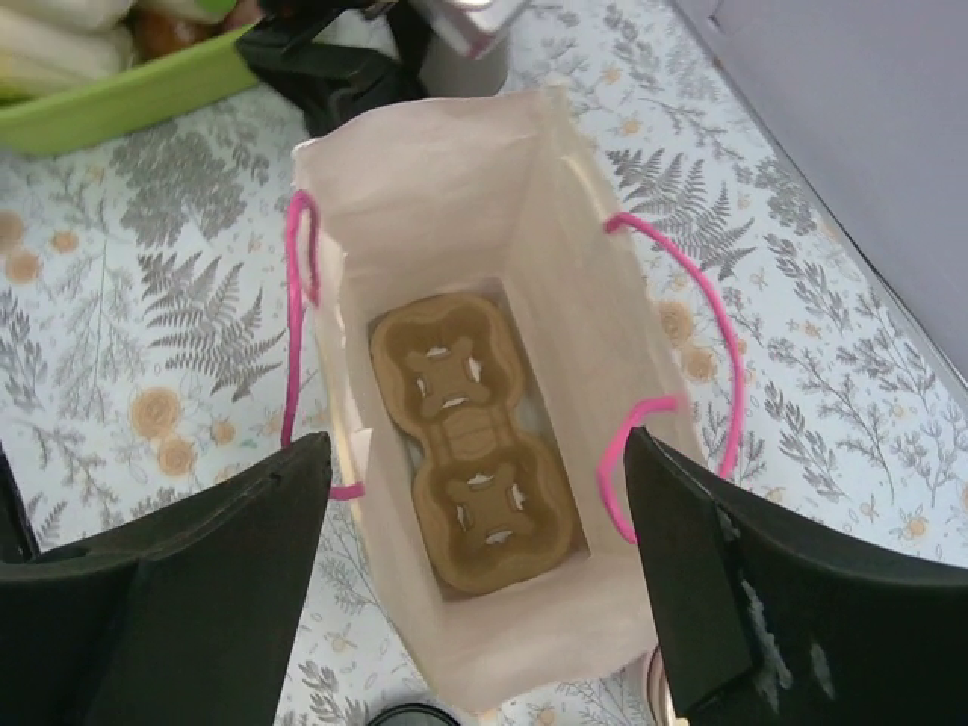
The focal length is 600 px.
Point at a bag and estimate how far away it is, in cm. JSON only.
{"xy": [475, 195], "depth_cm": 31.2}
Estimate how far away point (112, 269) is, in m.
0.50
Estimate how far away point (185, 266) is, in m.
0.50
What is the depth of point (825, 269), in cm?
52.2
